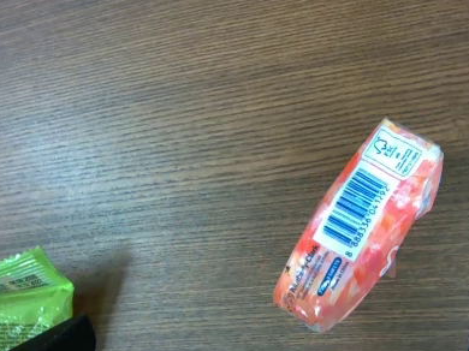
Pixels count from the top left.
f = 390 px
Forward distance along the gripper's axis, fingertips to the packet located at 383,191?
About 44mm along the axis.
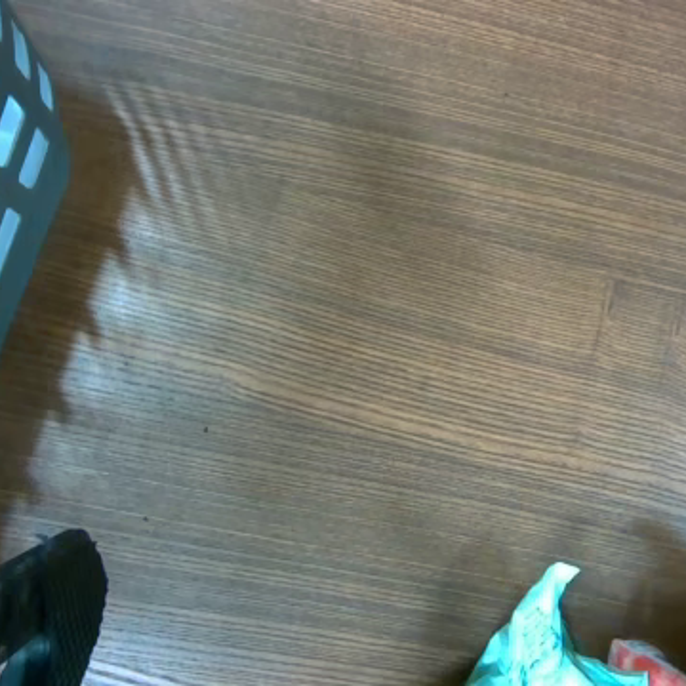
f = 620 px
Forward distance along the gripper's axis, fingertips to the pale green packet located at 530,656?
About 99mm along the axis.
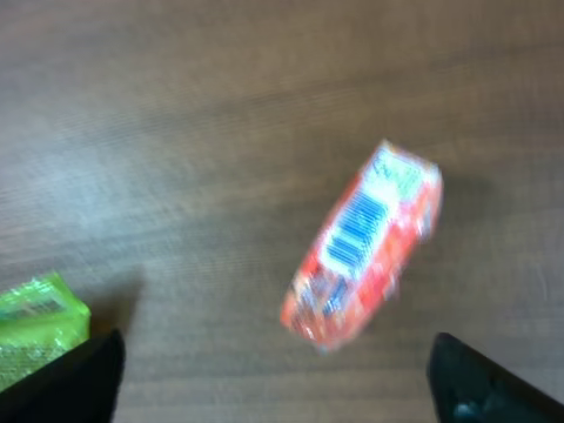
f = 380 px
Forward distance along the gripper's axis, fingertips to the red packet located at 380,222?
About 43mm along the axis.
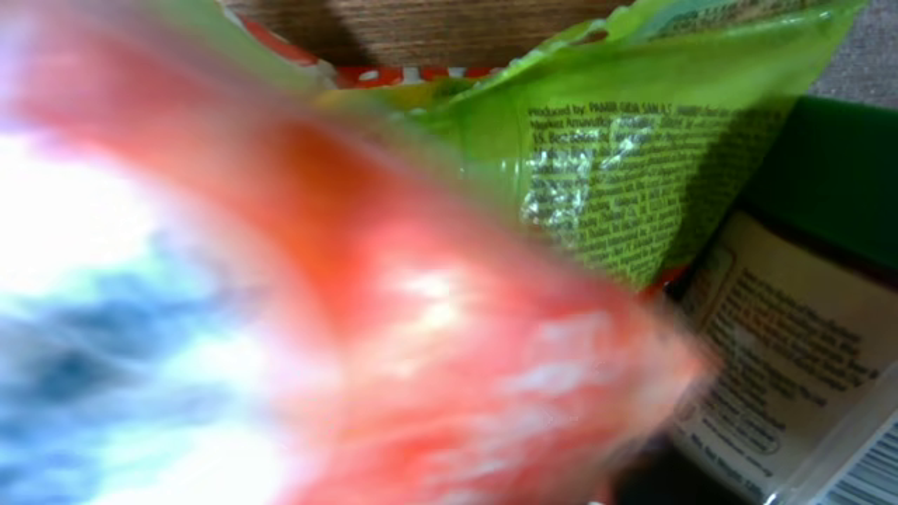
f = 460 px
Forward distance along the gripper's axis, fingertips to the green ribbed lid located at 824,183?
About 9mm along the axis.
